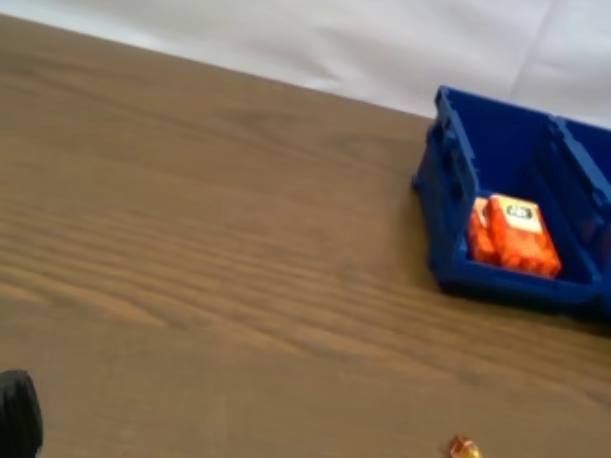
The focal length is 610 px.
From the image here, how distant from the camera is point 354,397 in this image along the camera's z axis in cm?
31.0

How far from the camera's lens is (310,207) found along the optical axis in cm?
43.5

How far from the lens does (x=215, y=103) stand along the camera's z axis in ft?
1.74

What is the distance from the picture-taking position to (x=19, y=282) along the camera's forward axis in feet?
1.04

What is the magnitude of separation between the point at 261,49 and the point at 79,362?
14.64 inches

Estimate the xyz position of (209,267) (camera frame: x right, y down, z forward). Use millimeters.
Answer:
(-56, 22, 362)

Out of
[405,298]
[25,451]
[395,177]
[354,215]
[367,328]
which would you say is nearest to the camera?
[25,451]

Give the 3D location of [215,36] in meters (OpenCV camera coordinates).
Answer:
(-0.085, -0.184, 0.566)

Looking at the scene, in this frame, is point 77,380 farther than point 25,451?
Yes

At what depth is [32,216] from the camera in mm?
360

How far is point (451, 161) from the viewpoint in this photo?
40.9 cm

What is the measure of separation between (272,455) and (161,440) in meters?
0.05

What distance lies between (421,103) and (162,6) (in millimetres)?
265

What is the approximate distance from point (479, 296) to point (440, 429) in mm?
116

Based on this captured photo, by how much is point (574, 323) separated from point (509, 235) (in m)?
0.08

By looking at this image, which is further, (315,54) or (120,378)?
(315,54)

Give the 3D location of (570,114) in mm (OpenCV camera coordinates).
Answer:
(265, -114, 588)

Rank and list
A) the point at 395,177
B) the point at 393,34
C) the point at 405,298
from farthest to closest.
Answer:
the point at 393,34 → the point at 395,177 → the point at 405,298

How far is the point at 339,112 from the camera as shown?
576 millimetres

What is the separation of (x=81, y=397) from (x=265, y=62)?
389 millimetres

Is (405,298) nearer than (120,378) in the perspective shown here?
No

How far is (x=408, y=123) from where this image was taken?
590 millimetres

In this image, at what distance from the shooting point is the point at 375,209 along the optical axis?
453 mm
